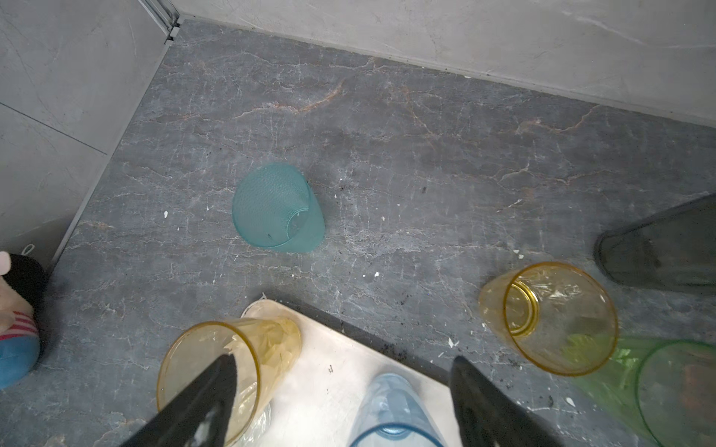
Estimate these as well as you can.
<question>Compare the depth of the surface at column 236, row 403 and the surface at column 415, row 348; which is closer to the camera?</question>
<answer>the surface at column 236, row 403</answer>
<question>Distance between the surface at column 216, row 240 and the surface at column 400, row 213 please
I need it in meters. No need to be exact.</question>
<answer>0.27m</answer>
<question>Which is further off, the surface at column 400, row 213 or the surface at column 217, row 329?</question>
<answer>the surface at column 400, row 213</answer>
